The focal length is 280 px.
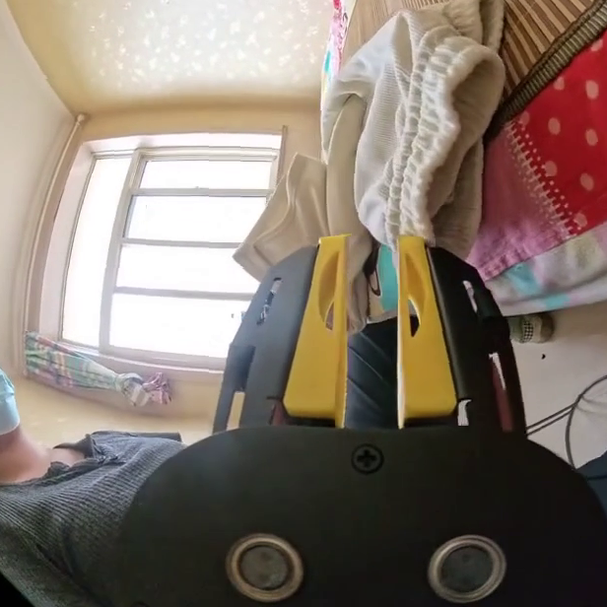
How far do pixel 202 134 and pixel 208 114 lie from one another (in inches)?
8.66

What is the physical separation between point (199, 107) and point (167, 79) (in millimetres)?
455

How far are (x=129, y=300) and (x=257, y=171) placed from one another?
169.3 centimetres

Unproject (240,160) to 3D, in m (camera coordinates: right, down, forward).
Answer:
(-0.672, -1.363, 2.485)

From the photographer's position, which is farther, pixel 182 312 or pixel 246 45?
pixel 182 312

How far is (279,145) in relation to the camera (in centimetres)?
236.9

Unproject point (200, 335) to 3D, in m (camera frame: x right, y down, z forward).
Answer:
(-0.870, 0.285, 2.319)

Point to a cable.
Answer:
(571,409)

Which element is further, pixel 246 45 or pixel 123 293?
pixel 123 293

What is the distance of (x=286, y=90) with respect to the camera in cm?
202.3

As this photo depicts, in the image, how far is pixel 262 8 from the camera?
1193 millimetres

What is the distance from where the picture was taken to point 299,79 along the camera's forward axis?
1887 millimetres

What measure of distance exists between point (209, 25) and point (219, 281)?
204.2cm

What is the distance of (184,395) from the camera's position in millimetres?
2094

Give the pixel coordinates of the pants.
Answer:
(426, 128)

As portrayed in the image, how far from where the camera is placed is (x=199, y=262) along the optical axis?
7.812 feet

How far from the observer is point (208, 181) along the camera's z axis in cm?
247.0

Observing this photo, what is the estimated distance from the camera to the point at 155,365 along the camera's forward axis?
2.165 metres

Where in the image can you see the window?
(179,246)
